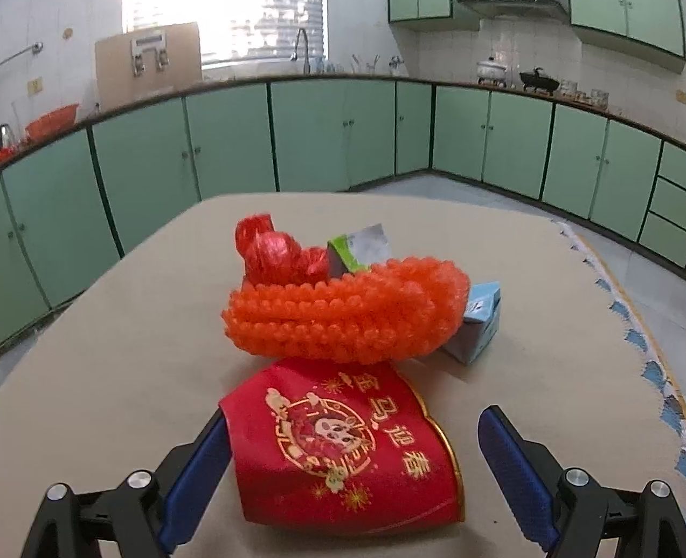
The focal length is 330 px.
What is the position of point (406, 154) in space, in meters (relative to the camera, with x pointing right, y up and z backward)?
(0.440, 0.894, -2.210)

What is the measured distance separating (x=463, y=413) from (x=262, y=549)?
116 millimetres

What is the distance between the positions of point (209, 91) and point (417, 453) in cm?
157.4

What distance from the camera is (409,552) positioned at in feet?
0.303

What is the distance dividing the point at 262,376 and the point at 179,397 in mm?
80

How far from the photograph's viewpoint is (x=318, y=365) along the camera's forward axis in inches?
5.36

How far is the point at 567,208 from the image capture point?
1.698m

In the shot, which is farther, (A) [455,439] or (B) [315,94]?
(B) [315,94]

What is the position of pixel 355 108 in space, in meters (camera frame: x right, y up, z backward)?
(0.062, 1.008, -1.766)

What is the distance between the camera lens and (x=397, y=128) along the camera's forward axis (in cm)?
204.0

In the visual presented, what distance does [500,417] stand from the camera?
92mm

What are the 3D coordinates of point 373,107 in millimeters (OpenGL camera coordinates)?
(172, 1063, -1842)

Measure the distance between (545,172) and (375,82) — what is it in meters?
1.186

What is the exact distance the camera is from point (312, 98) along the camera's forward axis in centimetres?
156.8

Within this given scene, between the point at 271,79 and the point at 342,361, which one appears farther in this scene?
the point at 271,79

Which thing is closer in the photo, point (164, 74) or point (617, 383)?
point (617, 383)

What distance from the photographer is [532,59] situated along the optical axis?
1790 mm

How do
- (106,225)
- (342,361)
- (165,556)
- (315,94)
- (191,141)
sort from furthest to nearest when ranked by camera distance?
(315,94) > (191,141) > (106,225) > (342,361) > (165,556)

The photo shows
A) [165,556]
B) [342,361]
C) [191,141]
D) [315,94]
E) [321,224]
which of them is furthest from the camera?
[315,94]

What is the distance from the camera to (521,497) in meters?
0.066

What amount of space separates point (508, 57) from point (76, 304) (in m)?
2.899

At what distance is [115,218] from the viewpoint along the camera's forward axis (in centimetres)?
116.8

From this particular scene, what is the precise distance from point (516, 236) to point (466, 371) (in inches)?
8.43
